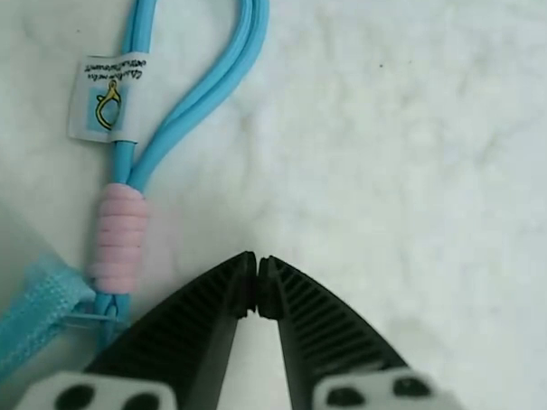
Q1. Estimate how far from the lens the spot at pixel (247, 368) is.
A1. 15.6 centimetres

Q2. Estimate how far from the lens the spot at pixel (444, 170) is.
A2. 16.8 centimetres

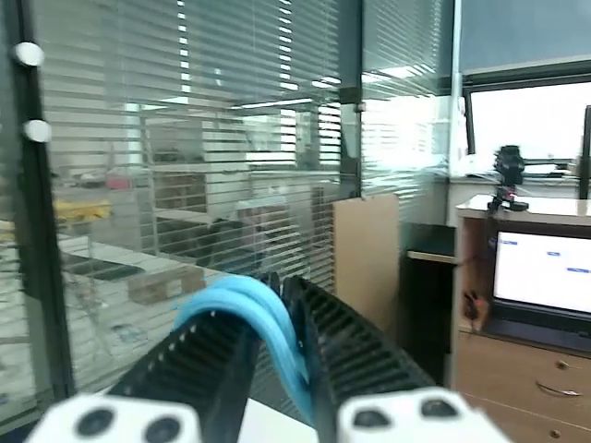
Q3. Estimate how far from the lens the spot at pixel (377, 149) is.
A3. 131.4 centimetres

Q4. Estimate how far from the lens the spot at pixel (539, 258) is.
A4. 112.2 centimetres

